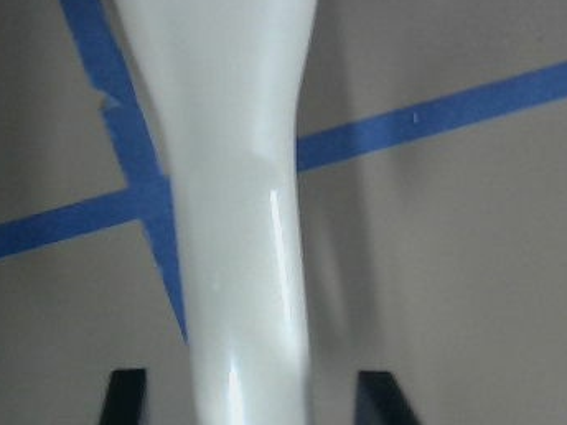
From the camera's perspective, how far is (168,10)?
0.485 ft

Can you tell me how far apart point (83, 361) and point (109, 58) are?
0.09m

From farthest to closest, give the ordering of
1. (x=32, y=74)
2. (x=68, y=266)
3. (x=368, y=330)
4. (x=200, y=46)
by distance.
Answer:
(x=368, y=330), (x=68, y=266), (x=32, y=74), (x=200, y=46)

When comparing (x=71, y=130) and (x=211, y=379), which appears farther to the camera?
(x=71, y=130)

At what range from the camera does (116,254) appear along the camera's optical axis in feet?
0.69

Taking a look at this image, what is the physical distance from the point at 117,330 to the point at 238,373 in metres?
0.07

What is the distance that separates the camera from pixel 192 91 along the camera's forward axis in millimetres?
153

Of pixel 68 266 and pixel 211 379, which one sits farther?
pixel 68 266

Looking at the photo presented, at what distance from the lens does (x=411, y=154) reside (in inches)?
8.25

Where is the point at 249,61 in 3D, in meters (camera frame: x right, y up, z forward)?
(-0.007, 0.030, 0.151)

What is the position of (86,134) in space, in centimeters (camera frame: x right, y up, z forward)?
(-5.0, 2.0, 19.1)

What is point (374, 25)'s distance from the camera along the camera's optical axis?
19.1 cm

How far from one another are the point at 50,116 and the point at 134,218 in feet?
0.12

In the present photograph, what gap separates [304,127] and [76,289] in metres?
0.08

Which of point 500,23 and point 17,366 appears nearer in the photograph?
point 500,23

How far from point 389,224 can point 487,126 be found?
37 millimetres

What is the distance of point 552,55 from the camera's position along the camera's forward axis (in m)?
0.20

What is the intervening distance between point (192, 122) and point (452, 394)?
0.14 metres

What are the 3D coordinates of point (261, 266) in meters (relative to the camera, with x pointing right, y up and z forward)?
(-0.005, -0.011, 0.163)

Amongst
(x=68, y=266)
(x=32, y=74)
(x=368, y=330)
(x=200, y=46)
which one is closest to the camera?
(x=200, y=46)

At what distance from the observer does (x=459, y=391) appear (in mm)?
255

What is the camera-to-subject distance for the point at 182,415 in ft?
0.80

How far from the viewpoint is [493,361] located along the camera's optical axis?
25.1 centimetres
